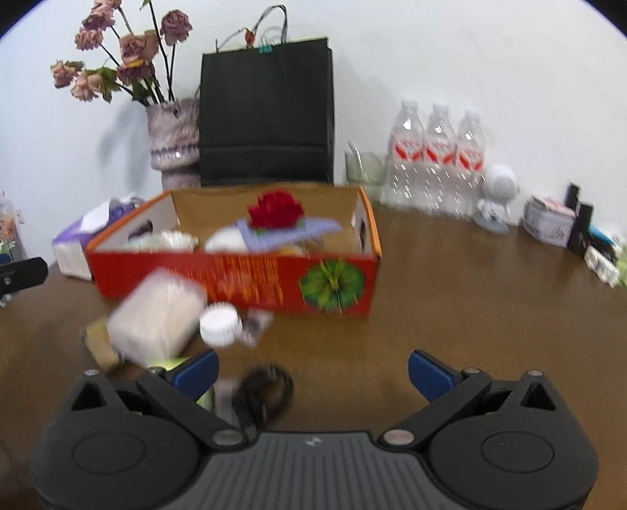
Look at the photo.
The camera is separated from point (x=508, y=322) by 27.5 centimeters.
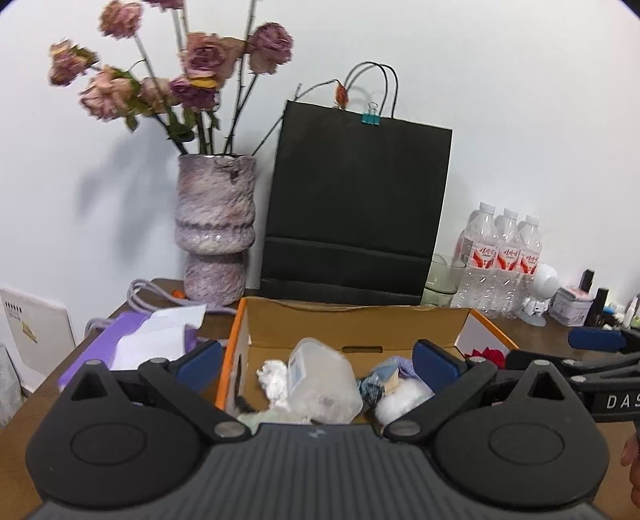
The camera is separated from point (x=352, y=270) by 44.8 centimeters.
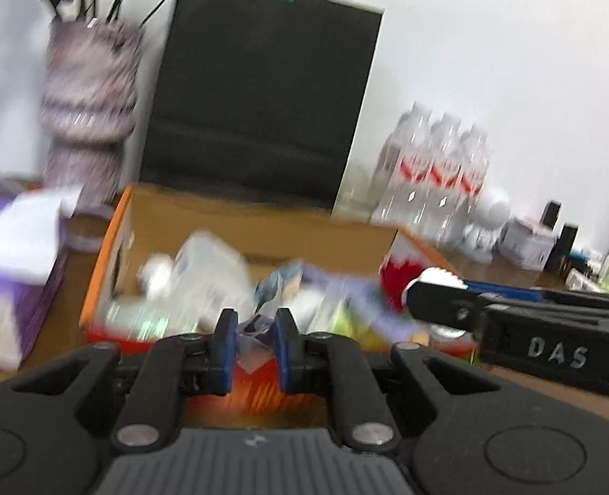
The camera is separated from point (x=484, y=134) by 63.3 centimeters.
